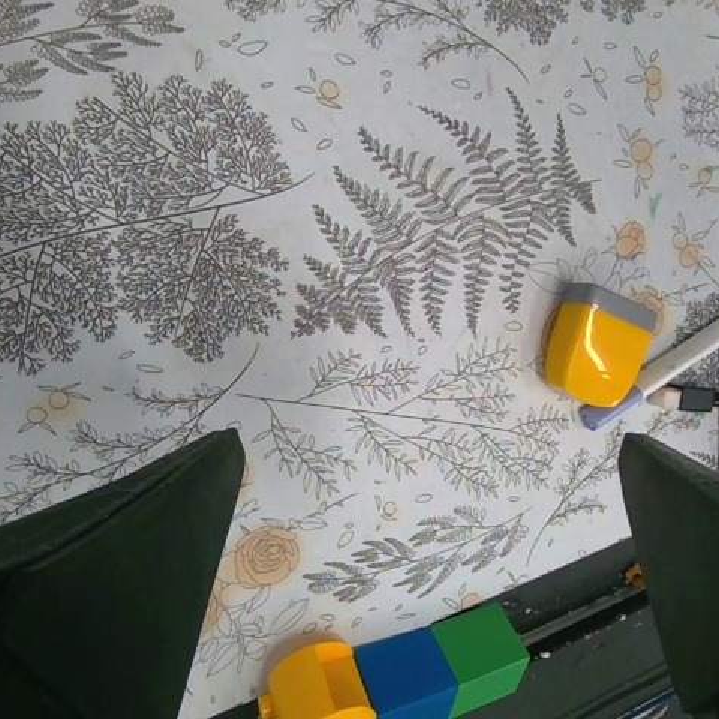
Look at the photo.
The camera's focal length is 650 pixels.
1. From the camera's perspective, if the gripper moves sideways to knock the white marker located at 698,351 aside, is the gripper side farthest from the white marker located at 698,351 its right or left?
left
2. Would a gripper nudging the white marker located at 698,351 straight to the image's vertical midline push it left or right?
left
